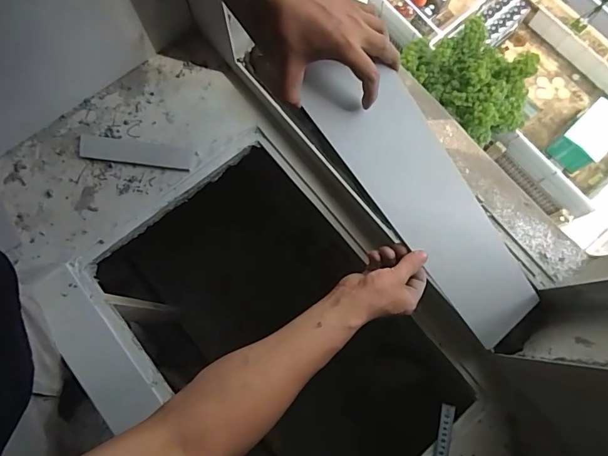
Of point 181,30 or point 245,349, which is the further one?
point 181,30

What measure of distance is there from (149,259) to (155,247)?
2.24 inches

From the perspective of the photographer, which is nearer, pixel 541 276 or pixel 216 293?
pixel 541 276

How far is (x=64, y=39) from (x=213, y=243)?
104.9 centimetres

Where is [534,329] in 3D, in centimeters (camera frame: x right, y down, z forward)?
(39.4, 17.3, 71.0)

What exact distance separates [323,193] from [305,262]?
2.961ft

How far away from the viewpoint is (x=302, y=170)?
0.838 m

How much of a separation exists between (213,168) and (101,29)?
1.143ft

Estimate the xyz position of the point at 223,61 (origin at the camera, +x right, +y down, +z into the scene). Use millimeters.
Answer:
(-173, -358, 894)

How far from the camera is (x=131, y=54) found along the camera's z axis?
33.79 inches

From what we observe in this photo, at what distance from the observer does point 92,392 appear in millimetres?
739

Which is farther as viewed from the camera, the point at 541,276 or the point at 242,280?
the point at 242,280

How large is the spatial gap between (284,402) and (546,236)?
2.093ft

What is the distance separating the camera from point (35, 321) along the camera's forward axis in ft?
2.321

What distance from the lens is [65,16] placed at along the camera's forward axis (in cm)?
79.3

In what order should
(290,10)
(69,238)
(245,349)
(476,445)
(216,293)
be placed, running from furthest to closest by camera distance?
(216,293), (69,238), (476,445), (245,349), (290,10)

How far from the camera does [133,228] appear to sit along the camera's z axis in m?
0.809

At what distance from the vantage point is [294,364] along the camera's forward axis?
1.619ft

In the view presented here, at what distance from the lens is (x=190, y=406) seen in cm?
44.3

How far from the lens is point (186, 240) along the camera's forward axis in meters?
1.764

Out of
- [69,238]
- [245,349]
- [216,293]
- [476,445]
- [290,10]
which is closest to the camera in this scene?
[290,10]

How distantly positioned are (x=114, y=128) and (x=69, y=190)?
0.503 feet

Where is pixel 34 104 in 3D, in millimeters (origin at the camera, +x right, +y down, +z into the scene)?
(-545, -250, 841)
